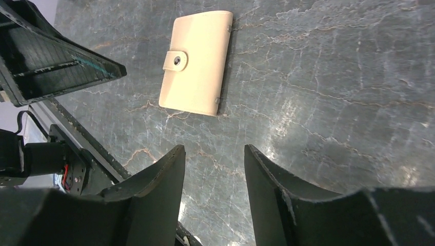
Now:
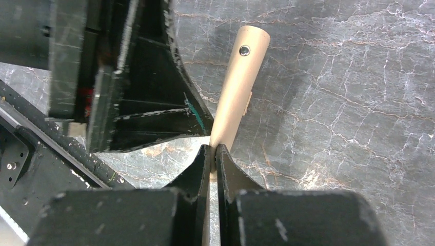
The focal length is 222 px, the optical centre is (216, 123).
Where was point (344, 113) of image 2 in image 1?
[318, 108]
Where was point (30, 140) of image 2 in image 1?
[87, 158]
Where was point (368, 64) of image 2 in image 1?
[338, 50]
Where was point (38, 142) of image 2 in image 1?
[92, 160]
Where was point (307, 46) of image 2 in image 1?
[274, 44]
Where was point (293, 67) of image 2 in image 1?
[263, 68]
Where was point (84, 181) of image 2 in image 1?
hidden
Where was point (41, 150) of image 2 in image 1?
[94, 166]
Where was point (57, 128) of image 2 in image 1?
[104, 148]
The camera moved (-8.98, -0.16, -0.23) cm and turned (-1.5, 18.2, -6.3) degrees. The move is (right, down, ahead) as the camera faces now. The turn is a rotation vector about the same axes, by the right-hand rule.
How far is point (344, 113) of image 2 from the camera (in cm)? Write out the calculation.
In image 1: (318, 108)
Lens distortion: small
With the camera's turn undone = (318, 108) rotated by (1.5, -18.2, 6.3) degrees = (243, 110)
Shift in x = 243 - 344 = -101 px
Pixels from centre = 243 - 216 = 27 px
Depth = (focal length * move right - pixels from centre * move ahead) / shift = (222 * (-8.98) - 27 * (-0.23)) / (-101) = (-1993.56 - (-6.21)) / (-101) = -1987.35 / (-101) = 19.7 cm
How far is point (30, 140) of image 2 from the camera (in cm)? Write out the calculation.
In image 1: (87, 158)
Lens distortion: small
With the camera's turn undone = (87, 158) rotated by (1.5, -18.2, 6.3) degrees = (-37, 138)
Shift in x = -37 - 30 = -67 px
Pixels from centre = -37 - 216 = -253 px
Depth = (focal length * move right - pixels from centre * move ahead) / shift = (222 * (-8.98) - (-253) * (-0.23)) / (-67) = (-1993.56 - 58.19) / (-67) = -2051.75 / (-67) = 30.6 cm
